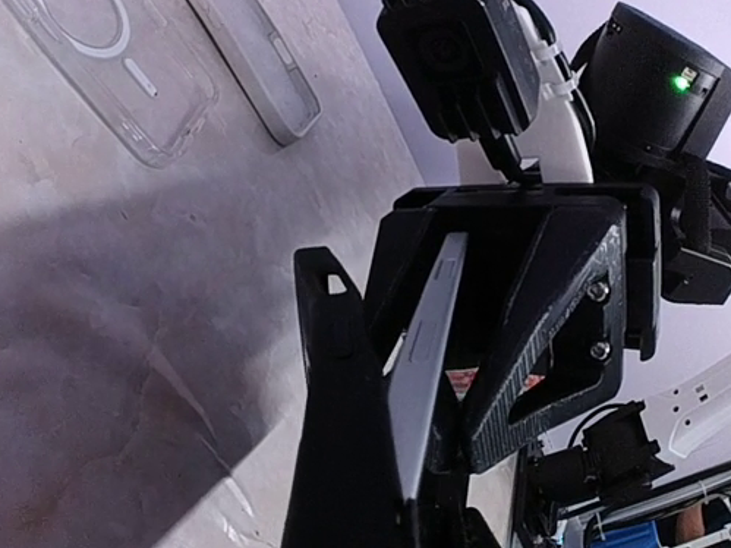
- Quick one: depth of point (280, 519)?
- about 176 mm
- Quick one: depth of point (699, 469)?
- about 643 mm
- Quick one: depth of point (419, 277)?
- about 149 mm
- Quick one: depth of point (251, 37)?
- about 303 mm
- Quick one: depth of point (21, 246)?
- about 122 mm
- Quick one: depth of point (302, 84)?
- about 338 mm
